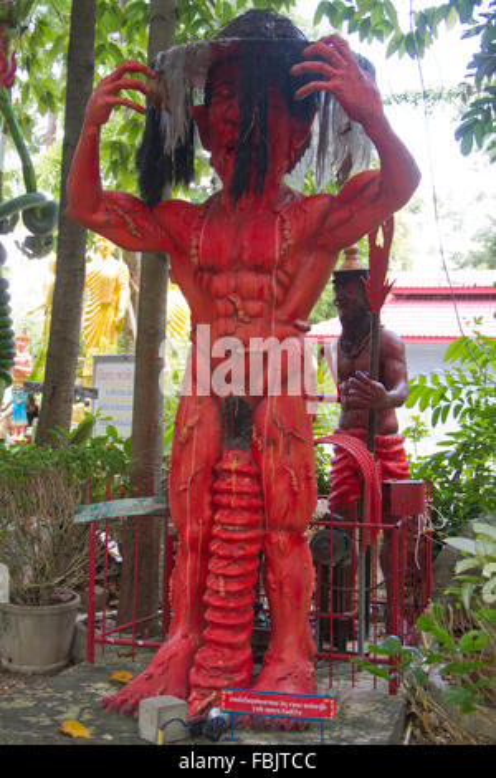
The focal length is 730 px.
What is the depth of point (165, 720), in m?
2.721
